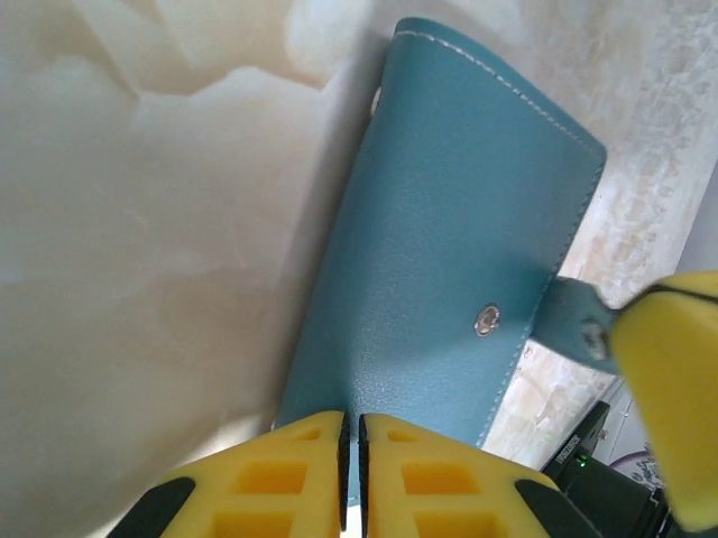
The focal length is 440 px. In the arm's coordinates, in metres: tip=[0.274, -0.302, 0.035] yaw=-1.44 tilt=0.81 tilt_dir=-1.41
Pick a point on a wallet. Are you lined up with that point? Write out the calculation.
Wallet: at (475, 176)
Spot straight below the gripper: (294, 389)
Offset right in the image ≈ 0.036 m
Offset up in the image ≈ 0.049 m
Image right, in the arm's axes = (cos(yaw), sin(yaw)) = (cos(-1.44), sin(-1.44)) = (0.130, -0.991)
Image up, in the arm's axes = (-sin(yaw), cos(yaw)) = (0.991, 0.130)
Move = offset right * image right + offset up * image up = 0.036 * (0.130, -0.991) + 0.049 * (0.991, 0.130) = (0.053, -0.029) m
New position = tip + move = (0.274, -0.302) + (0.053, -0.029) = (0.327, -0.331) m
Distance to move = sqrt(0.053^2 + (-0.029)^2) = 0.060 m
Lined up (within 0.02 m)? 0.060 >= 0.02, so no
